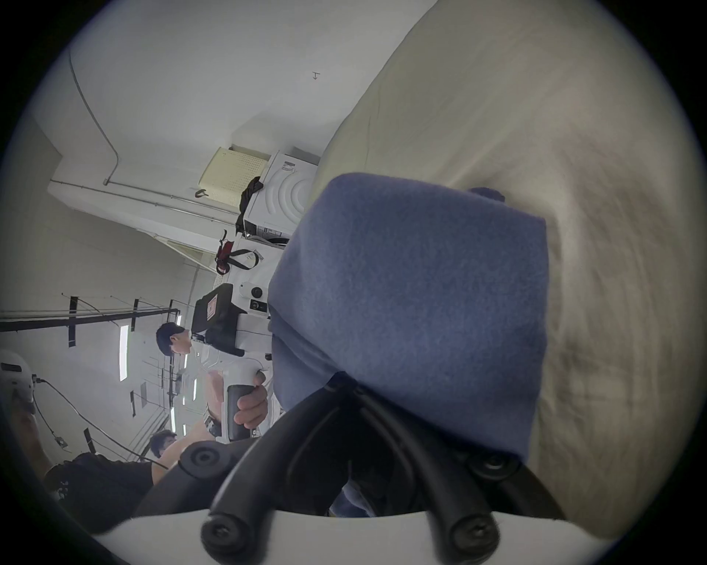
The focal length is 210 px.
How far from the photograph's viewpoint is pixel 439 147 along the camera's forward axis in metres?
0.116

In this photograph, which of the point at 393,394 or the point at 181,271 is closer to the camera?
the point at 393,394

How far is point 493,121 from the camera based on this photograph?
0.242ft

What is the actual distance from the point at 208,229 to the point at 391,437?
2.279 meters

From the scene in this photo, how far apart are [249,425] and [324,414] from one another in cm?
22.0

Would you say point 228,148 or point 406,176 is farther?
point 228,148

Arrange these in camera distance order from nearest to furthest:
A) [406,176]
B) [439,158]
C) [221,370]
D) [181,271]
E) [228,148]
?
[439,158], [406,176], [221,370], [228,148], [181,271]

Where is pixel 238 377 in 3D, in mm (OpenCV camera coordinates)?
(-137, 112, 209)

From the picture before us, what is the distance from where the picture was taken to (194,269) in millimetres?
3442

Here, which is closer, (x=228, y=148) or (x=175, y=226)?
(x=228, y=148)

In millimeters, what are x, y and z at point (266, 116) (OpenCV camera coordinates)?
(-564, -1072, 988)

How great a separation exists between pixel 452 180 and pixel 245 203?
53.19 inches

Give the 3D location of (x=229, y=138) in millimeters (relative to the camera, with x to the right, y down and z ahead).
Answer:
(-968, -1122, 1184)

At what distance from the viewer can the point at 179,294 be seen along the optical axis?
326.6cm

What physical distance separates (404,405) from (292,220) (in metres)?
1.252

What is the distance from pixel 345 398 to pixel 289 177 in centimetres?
139.5

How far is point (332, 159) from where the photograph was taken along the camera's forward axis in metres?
0.652

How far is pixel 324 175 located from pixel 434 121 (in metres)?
0.683

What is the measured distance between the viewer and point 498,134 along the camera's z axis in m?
0.072

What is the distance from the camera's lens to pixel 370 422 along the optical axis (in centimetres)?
6.5

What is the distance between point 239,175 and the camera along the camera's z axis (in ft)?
4.086

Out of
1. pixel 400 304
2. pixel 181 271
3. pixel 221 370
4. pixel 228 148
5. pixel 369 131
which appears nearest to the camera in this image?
pixel 400 304

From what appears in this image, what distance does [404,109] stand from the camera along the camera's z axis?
18.7 cm
